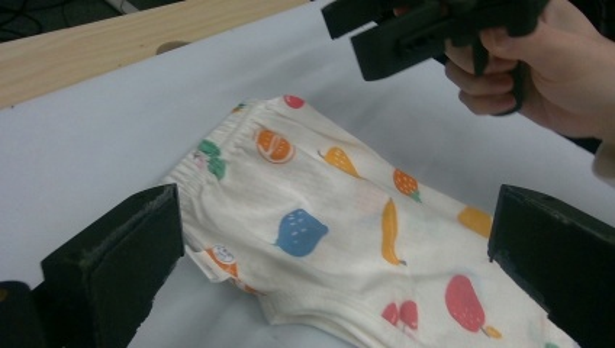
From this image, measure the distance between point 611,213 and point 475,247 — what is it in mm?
192

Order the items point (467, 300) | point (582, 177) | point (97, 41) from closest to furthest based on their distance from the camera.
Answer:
point (467, 300), point (97, 41), point (582, 177)

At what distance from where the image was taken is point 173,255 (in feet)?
0.264

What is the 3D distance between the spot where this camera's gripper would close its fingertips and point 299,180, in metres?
0.087

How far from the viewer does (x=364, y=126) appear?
11.57 inches

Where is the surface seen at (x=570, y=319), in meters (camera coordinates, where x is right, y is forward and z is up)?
(0.057, 0.068, -0.031)

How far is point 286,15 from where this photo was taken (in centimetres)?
38.5

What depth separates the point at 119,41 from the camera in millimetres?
311

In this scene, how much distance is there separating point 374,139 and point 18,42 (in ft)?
1.071

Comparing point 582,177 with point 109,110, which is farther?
point 582,177

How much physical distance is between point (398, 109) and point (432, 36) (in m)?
0.189

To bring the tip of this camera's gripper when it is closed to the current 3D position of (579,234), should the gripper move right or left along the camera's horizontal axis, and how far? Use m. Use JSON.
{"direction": "right", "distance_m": 0.047}

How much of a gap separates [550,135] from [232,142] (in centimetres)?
38.9

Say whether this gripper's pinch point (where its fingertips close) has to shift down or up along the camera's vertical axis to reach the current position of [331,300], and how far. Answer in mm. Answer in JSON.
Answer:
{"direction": "down", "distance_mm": 65}

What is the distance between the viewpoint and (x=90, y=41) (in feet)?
0.983

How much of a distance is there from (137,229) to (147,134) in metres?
0.183

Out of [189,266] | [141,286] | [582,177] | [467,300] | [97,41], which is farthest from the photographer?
[582,177]

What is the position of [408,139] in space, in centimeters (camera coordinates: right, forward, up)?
(9.6, 30.0, 3.3)

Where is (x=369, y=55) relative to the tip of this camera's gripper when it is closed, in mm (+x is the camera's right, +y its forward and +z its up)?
(19, 32, 62)

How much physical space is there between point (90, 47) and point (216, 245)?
9.95 inches

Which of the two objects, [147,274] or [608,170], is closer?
[147,274]

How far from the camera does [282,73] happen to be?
310mm

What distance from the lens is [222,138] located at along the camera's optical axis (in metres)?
0.188

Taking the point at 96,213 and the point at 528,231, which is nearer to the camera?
the point at 528,231

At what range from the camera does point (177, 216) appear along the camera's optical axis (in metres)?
0.082

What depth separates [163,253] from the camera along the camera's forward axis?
0.076 m

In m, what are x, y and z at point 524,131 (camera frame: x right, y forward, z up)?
(0.254, 0.367, 0.051)
